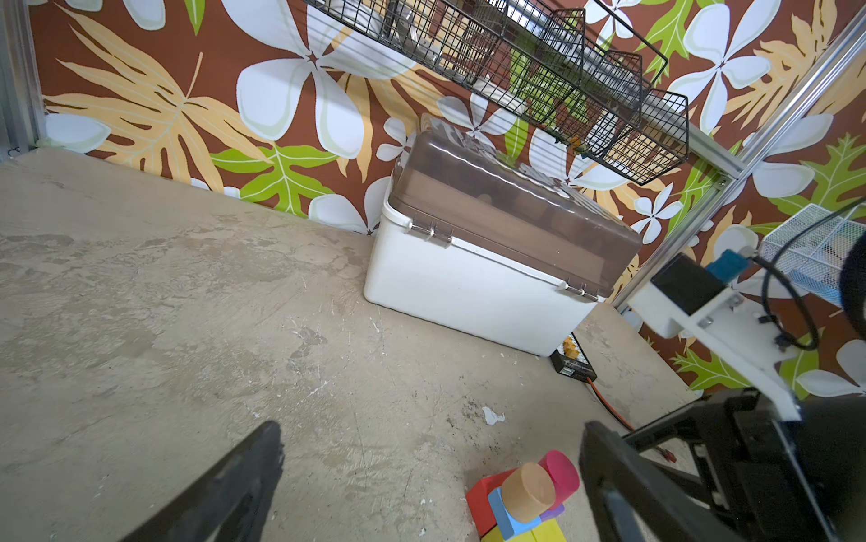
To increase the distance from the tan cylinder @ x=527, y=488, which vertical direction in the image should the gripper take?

up

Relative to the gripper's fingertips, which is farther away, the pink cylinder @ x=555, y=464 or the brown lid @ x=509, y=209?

brown lid

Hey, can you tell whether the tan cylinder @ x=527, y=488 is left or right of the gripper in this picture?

right

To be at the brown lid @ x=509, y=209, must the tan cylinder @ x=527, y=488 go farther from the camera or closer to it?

farther

